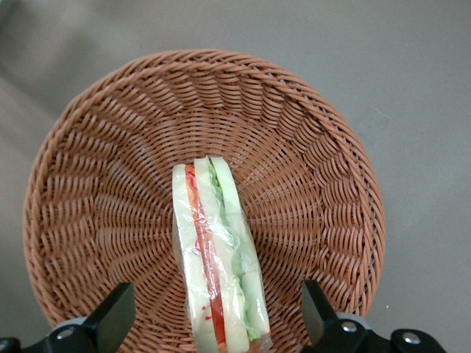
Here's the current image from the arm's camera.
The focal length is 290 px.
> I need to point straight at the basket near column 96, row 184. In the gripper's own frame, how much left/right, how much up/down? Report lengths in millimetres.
left by 120 millimetres and up by 31 millimetres
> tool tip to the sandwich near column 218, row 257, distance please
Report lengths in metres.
0.020 metres
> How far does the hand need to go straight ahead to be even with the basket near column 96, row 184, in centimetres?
11.0 centimetres
